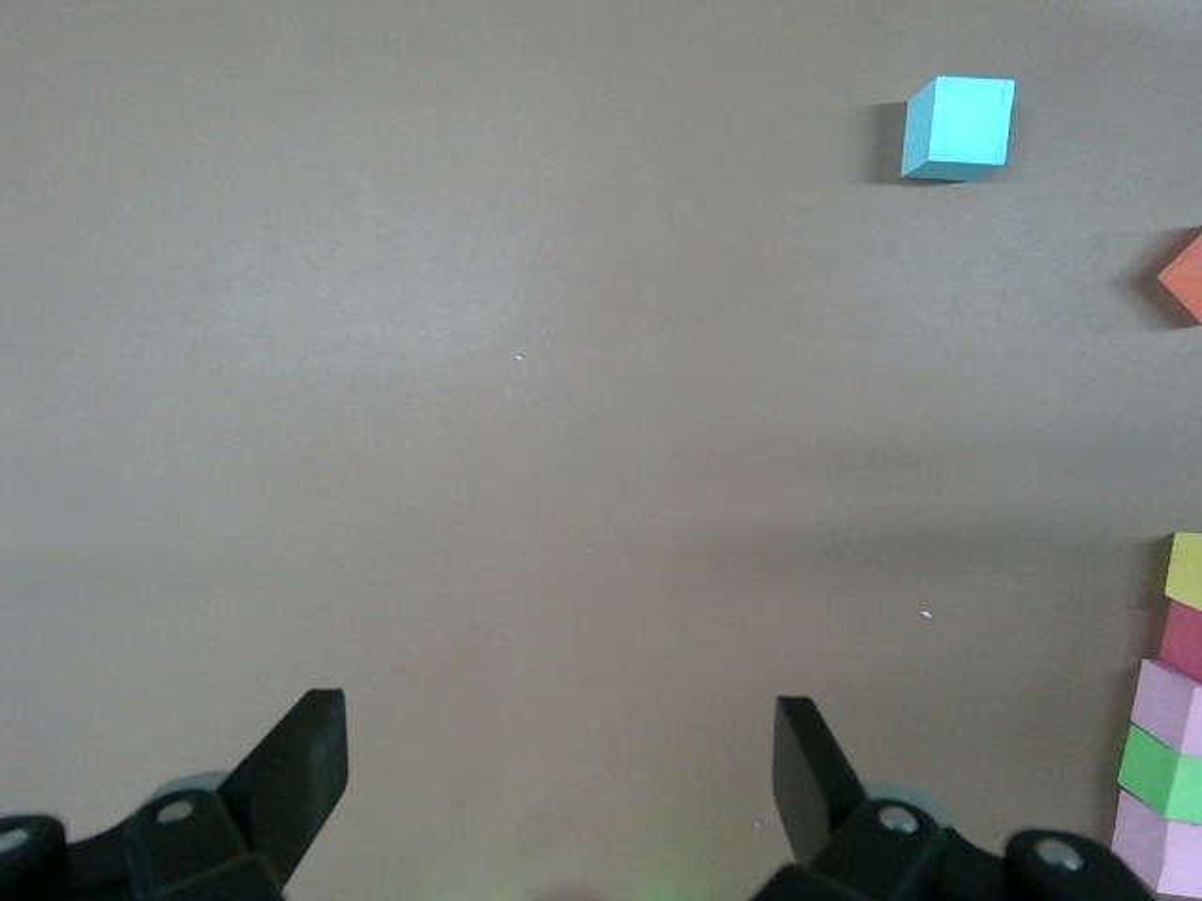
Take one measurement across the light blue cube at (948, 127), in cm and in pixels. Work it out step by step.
Physical size ≈ 7.5 cm
Edges: (906, 125), (1007, 132)
Size in the image = √((1007 - 906)² + (132 - 125)²) = 101 px
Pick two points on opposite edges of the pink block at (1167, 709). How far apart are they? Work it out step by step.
Physical size ≈ 6.9 cm
Edges: (1167, 665), (1167, 744)
Size in the image = 744 - 665 = 79 px
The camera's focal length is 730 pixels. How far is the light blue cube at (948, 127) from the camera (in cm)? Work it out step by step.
Depth = focal length × physical size / size in the image = 730 × 7.5 / 101 = 54.2 cm
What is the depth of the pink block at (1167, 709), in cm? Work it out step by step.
Depth = focal length × physical size / size in the image = 730 × 6.9 / 79 = 63.8 cm
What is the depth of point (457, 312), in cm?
63.6
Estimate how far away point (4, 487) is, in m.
0.667
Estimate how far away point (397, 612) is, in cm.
67.6
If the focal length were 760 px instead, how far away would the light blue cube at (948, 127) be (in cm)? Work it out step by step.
Depth = focal length × physical size / size in the image = 760 × 7.5 / 101 = 56.4 cm
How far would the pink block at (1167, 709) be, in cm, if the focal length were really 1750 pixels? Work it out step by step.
Depth = focal length × physical size / size in the image = 1750 × 6.9 / 79 = 152.8 cm
